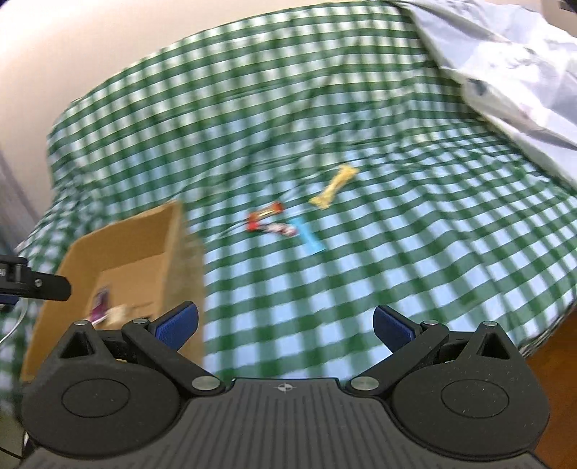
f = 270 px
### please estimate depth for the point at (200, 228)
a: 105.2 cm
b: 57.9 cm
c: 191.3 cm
b

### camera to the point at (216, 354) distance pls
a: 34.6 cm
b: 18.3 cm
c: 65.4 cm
a

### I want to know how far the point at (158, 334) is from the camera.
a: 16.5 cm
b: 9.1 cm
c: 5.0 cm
b

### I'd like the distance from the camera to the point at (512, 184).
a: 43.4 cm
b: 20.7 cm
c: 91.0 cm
a

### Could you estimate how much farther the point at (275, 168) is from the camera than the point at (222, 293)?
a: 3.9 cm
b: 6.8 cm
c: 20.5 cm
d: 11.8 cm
c

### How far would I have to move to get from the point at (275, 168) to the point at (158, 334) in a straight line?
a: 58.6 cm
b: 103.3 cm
a

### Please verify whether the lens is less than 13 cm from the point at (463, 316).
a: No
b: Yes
a

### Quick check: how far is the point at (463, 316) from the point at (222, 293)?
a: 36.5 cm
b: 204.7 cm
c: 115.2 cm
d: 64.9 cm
a

